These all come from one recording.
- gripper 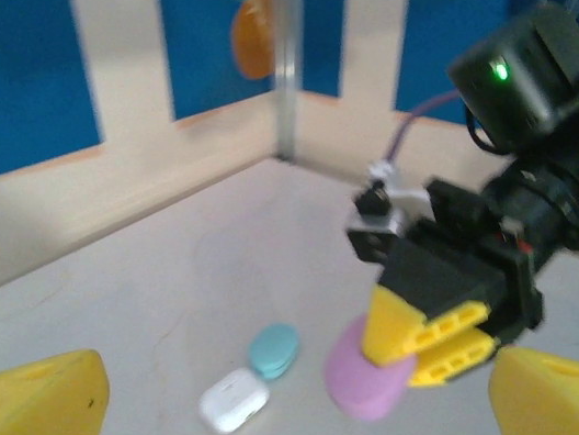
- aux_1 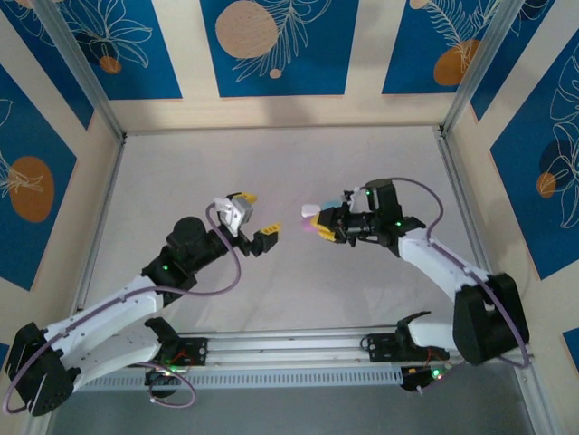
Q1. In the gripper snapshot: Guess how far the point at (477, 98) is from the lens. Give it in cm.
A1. 25.4

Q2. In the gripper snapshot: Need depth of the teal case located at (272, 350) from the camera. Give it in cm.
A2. 42.4

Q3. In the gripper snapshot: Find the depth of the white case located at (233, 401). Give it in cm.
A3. 37.7

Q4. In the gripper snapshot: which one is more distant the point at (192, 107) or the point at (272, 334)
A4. point at (192, 107)

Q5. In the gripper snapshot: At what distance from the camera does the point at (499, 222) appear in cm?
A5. 22.0

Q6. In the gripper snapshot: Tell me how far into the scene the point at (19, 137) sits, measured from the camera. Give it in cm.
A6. 52.7

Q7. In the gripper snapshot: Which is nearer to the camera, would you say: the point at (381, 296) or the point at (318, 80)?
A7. point at (381, 296)

